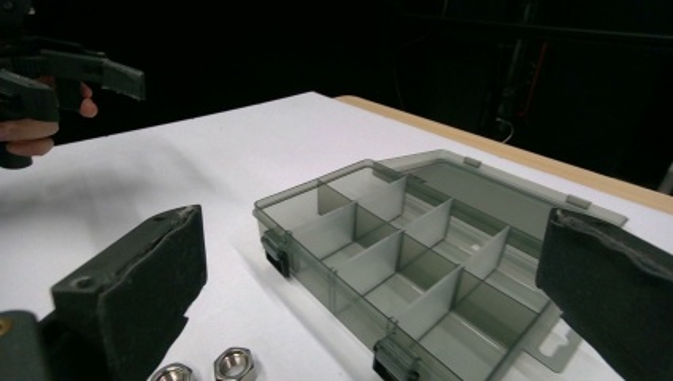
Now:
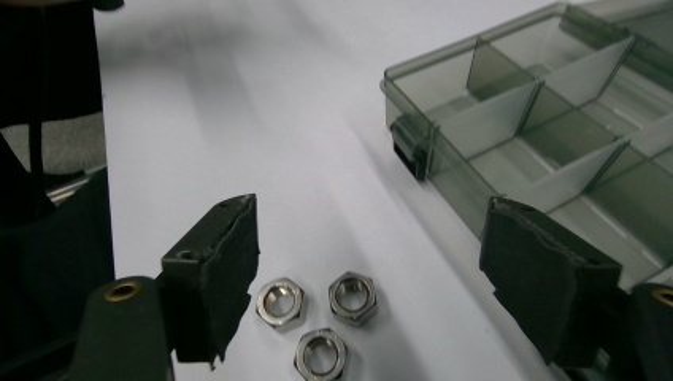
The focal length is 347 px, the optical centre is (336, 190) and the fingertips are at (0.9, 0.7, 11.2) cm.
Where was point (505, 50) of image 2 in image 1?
[338, 188]
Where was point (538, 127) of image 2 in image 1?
[367, 235]
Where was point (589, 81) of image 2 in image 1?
[391, 203]
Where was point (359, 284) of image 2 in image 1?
[239, 357]
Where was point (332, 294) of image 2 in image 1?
[216, 367]
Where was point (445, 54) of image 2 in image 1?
[297, 191]
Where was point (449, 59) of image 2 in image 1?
[301, 194]
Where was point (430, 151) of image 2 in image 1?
[290, 252]
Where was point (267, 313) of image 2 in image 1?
out of view
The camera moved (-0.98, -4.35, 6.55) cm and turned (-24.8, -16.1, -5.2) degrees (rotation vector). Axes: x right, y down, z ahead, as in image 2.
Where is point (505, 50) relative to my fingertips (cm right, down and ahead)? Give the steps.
Same point in image 1: (338, 188)
Lens distortion: small
Corrected for the turn = (338, 188) rotated by (24.8, 16.1, 5.2) degrees = (453, 28)
Shift in x = 453 - 505 = -52 px
Pixels from centre = 453 - 336 = 117 px
Depth = (focal length * move right - pixels from centre * move ahead) / shift = (347 * (-0.98) - 117 * 6.55) / (-52) = (-340.06 - 766.35) / (-52) = -1106.41 / (-52) = 21.3 cm
Right of the camera ~ 10.5 cm
Down from the camera ~ -8.7 cm
Offset = (right, down, depth) - fingertips = (10.5, -8.7, 21.3) - (0.9, 0.7, 11.2) = (9.6, -9.4, 10.1) cm
If I closed now, would that point be between the fingertips? no
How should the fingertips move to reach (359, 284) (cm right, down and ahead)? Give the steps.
Same point in image 1: (239, 357)
Lens distortion: small
Corrected for the turn = (239, 357) rotated by (24.8, 16.1, 5.2) degrees = (338, 188)
Shift in y = 188 - 284 = -96 px
Pixels from centre = 188 - 190 = -2 px
Depth = (focal length * move down - pixels from centre * move ahead) / shift = (347 * (-4.35) - (-2) * 6.55) / (-96) = (-1509.45 - (-13.1)) / (-96) = -1496.35 / (-96) = 15.6 cm
Right of the camera = (x - centre x) * depth / focal length = (359 - 336) * 15.6 / 347 = 1.0 cm
Down from the camera = (y - centre y) * depth / focal length = (284 - 190) * 15.6 / 347 = 4.2 cm
Offset = (right, down, depth) - fingertips = (1.0, 4.2, 15.6) - (0.9, 0.7, 11.2) = (0.1, 3.5, 4.4) cm
If I closed now, would that point be between the fingertips? no
